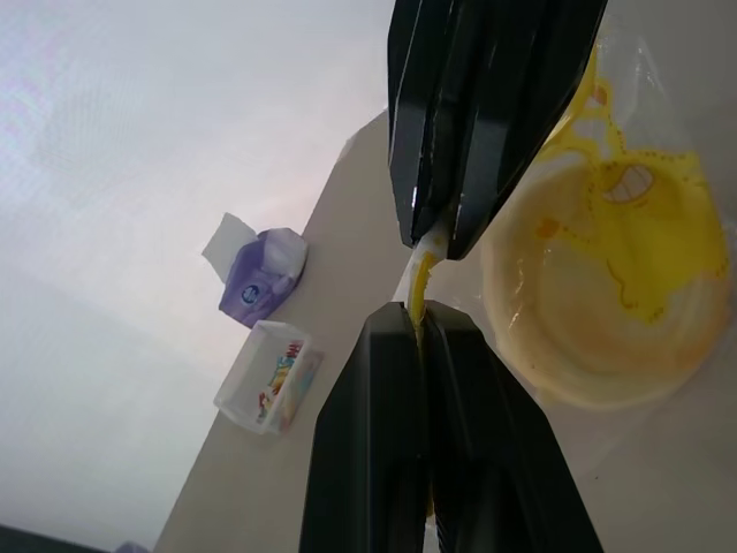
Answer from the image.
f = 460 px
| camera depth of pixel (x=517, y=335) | 13.5 cm. |
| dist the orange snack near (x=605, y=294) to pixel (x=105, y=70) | 82.3 cm. |
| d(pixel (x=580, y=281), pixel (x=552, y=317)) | 1.4 cm. |
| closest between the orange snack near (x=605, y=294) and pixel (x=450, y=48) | Pixel (x=450, y=48). |
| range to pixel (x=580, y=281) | 13.9 cm. |
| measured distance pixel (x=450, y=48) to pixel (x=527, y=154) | 2.1 cm. |
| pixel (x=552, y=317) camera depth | 13.9 cm. |
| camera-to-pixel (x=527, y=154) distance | 7.7 cm. |
